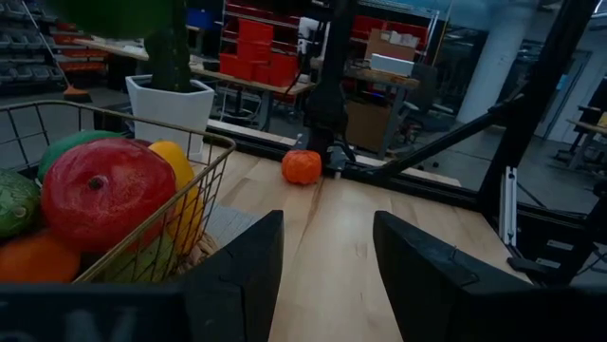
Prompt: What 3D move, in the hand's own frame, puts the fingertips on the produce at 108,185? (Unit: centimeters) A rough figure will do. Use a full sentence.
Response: The hand-frame displacement from the fingertips to the produce at 108,185 is 14 cm to the left, 2 cm down and 9 cm forward.

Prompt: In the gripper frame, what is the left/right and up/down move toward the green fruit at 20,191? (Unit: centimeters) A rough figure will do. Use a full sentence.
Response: The alignment correction needed for the green fruit at 20,191 in the gripper's frame is 22 cm to the left and 3 cm down.

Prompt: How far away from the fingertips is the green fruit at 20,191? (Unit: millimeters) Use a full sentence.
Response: Measured from the fingertips, the green fruit at 20,191 is 246 mm away.

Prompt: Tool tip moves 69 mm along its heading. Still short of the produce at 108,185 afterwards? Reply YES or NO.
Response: YES

